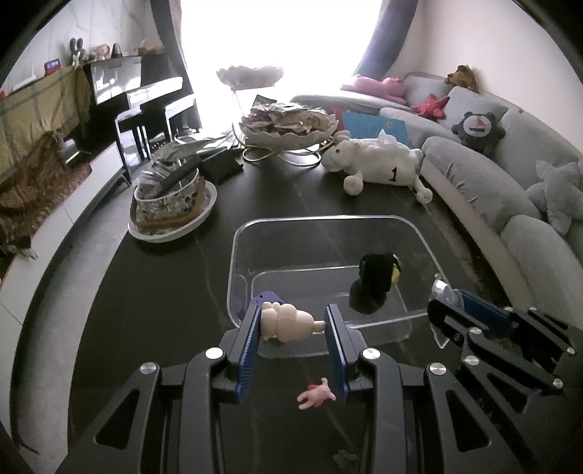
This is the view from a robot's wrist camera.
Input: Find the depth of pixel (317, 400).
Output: It's 20.2 centimetres away.
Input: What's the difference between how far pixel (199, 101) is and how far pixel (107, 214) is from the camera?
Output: 92.7 centimetres behind.
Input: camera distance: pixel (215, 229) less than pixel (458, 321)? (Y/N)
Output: N
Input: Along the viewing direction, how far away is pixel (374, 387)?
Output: It's roughly 6.0 centimetres from the lens.
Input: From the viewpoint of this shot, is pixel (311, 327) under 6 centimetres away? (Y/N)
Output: N
